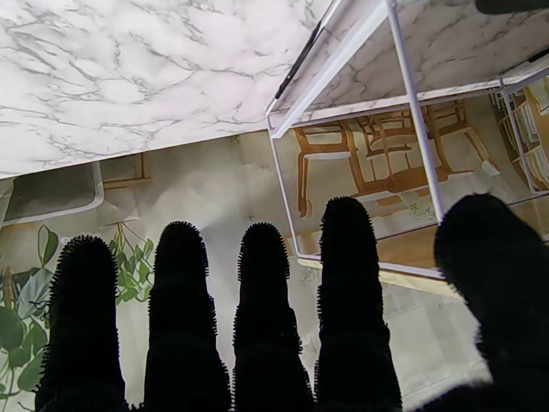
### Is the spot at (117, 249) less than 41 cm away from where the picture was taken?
no

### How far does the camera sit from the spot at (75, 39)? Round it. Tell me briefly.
Roughly 20 cm.

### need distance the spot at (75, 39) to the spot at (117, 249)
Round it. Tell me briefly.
Estimated: 53 cm.

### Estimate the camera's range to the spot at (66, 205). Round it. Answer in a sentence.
Its depth is about 64 cm.

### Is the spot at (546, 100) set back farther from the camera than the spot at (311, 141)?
yes

